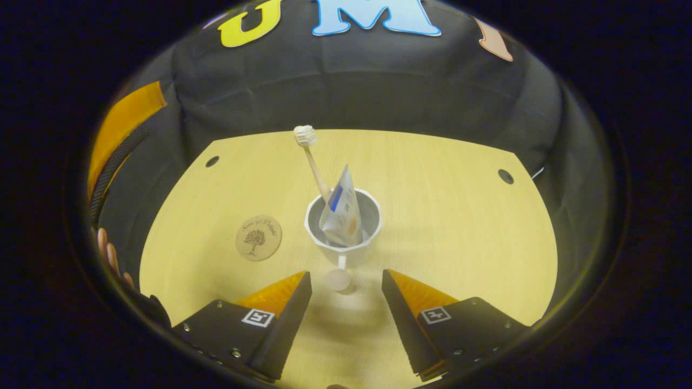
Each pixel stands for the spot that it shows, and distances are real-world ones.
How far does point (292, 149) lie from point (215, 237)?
293mm

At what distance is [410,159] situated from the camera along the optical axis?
0.36 meters

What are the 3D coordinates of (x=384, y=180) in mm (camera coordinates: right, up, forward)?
(70, 41, 321)

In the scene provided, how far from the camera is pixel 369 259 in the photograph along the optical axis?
22.9cm

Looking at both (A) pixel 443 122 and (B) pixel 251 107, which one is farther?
(B) pixel 251 107

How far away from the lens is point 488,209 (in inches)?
10.08

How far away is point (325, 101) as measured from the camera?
0.46m

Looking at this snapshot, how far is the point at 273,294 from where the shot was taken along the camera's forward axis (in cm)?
9.9

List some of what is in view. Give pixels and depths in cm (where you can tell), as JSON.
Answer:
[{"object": "toothbrush", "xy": [312, 162]}, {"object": "wooden desktop", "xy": [444, 226], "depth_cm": 24.8}, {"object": "toothpaste", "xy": [341, 207]}, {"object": "round coaster", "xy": [259, 237], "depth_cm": 25.2}, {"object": "white cup", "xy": [345, 255], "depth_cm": 15.5}]

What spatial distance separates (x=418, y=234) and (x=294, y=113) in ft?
1.86

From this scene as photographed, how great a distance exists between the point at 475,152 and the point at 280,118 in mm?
651

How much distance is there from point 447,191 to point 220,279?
0.45 metres

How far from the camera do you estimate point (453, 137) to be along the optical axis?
46.3cm

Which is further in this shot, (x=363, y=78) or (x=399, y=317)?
(x=363, y=78)

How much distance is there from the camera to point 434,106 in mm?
394

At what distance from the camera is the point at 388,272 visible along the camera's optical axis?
14.2cm

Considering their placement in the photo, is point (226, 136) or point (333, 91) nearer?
point (333, 91)

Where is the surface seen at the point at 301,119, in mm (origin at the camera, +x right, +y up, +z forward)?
(-158, 317, 531)
